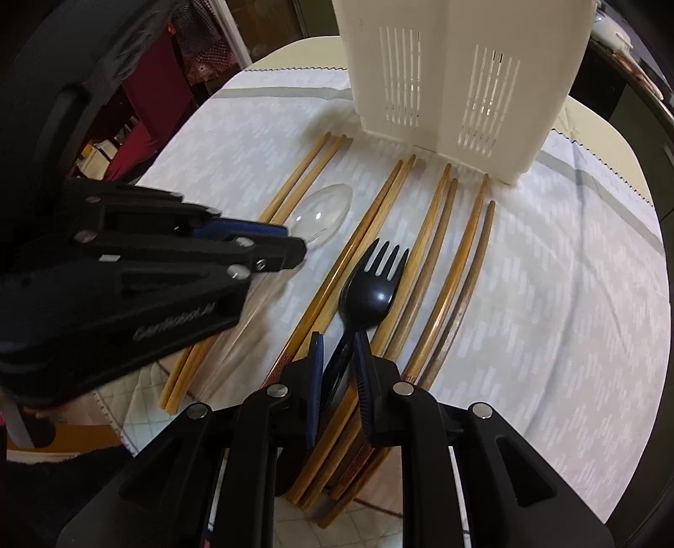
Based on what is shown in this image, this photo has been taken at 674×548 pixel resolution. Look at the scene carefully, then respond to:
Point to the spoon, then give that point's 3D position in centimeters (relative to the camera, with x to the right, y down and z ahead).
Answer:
(324, 211), at (-0.6, -4.4, 16.7)

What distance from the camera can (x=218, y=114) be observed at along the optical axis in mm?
245

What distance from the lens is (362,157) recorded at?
0.177 metres

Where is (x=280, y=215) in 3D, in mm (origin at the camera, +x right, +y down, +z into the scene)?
(-37, -43, 171)

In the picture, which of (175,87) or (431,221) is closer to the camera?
(431,221)

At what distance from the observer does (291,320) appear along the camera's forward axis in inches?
5.81

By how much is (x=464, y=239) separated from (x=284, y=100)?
22.7 cm

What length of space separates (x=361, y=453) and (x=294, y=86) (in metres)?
0.339

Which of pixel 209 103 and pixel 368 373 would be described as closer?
pixel 368 373

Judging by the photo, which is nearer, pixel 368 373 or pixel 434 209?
pixel 368 373

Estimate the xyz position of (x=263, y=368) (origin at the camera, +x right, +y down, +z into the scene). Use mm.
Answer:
(-41, 52, 141)

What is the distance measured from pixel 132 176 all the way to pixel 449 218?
1.279m

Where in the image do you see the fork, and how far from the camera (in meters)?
[371, 291], 0.135 meters

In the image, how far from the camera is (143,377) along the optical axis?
0.151 m

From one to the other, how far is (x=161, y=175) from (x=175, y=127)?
94.4 cm

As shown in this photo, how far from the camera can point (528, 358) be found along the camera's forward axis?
0.114 metres

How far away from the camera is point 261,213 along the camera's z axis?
0.578ft

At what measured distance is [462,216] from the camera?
14.9 cm

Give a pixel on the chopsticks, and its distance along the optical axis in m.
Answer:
(440, 235), 0.146 m

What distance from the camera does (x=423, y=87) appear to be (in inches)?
4.65
